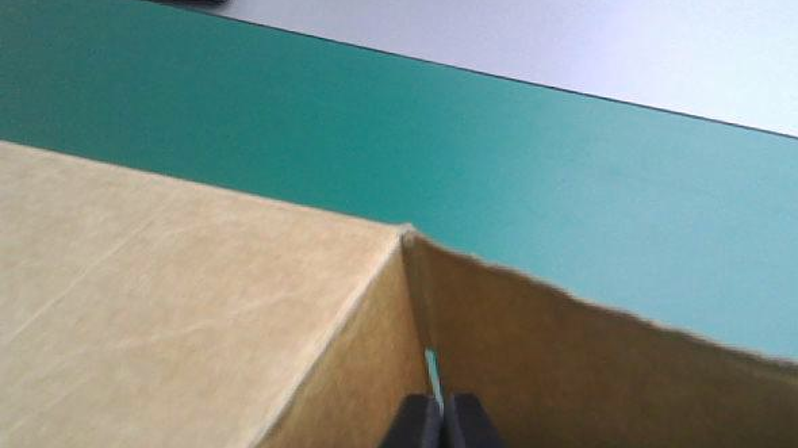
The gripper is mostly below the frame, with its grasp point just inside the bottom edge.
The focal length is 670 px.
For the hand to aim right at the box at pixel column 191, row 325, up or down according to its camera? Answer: Up
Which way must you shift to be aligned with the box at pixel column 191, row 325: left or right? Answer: Left
